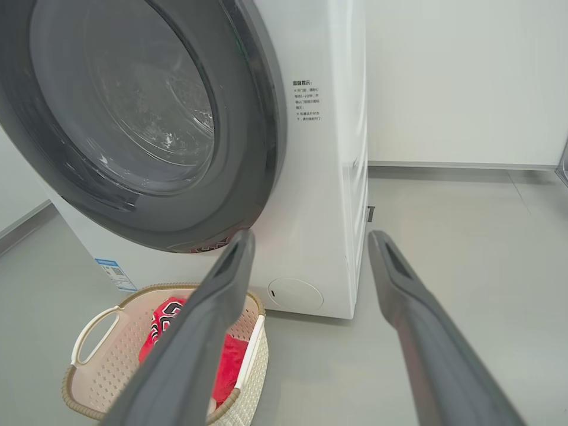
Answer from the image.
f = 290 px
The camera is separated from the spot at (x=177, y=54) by 363 mm.
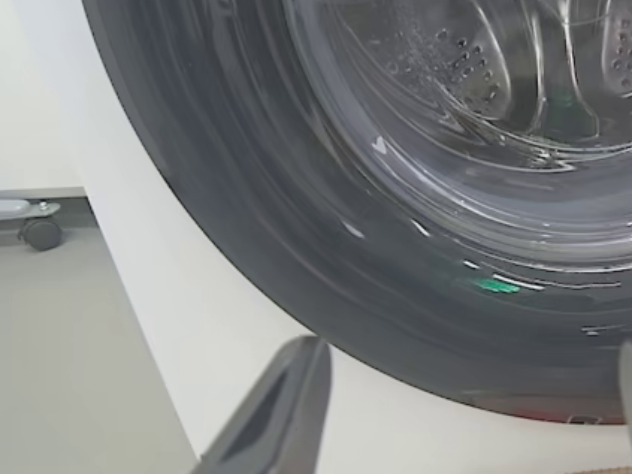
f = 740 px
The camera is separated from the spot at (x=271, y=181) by 424 mm.
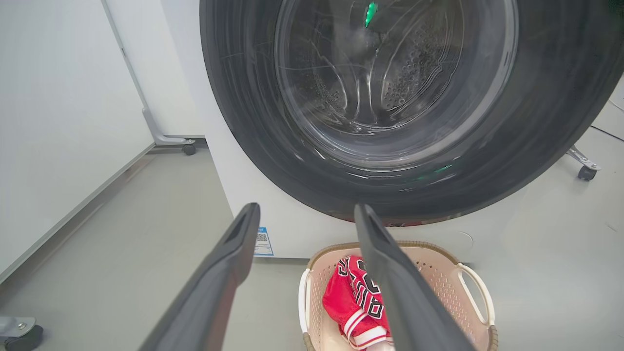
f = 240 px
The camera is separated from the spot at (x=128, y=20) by 789 mm.
